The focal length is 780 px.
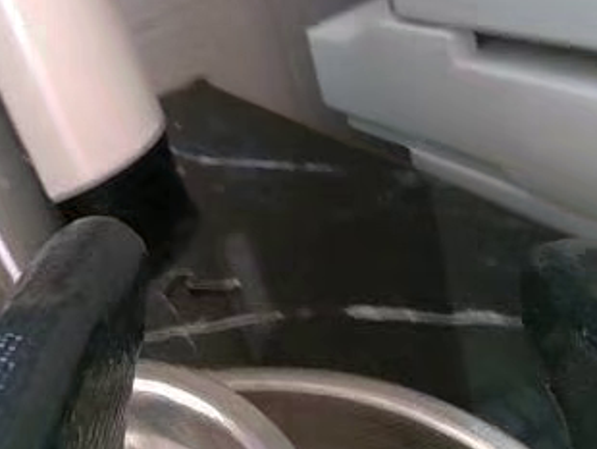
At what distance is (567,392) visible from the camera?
3.55 inches

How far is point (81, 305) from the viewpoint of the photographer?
0.072m

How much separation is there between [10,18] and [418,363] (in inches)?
8.81

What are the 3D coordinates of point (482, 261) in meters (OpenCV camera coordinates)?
(0.064, 0.013, 0.278)

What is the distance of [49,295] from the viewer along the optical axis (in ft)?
0.238

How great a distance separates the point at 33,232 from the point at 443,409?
0.426 feet

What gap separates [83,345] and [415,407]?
111 mm

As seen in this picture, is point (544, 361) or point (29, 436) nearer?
point (29, 436)

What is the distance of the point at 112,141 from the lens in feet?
1.202

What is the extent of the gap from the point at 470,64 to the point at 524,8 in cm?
4.2

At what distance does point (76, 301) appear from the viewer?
0.072 meters

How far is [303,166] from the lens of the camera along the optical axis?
1.270 ft

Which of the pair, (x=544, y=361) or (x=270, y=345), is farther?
(x=270, y=345)

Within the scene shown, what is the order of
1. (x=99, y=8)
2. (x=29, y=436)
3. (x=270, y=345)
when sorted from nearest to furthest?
(x=29, y=436) < (x=270, y=345) < (x=99, y=8)

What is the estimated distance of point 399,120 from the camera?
43.8cm

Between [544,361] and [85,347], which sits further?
[544,361]

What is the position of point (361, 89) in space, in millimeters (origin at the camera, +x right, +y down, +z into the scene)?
(36, -78, 456)

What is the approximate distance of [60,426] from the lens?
6.0 centimetres

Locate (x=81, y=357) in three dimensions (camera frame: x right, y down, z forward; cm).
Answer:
(-1.9, 1.2, 6.6)

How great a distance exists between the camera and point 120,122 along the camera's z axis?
368mm

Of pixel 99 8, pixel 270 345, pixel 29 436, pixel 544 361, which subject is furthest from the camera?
pixel 99 8

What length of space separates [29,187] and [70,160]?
13.7 centimetres
